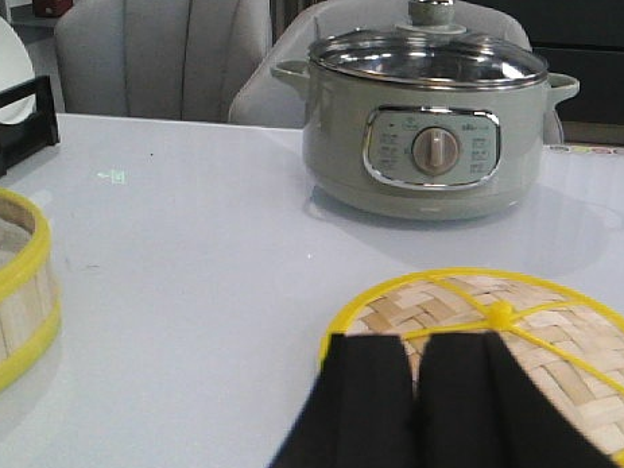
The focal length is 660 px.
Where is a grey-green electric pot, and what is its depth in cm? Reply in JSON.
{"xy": [426, 124], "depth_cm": 56.4}
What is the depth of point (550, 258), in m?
0.588
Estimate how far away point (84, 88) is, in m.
1.478
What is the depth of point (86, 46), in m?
1.461
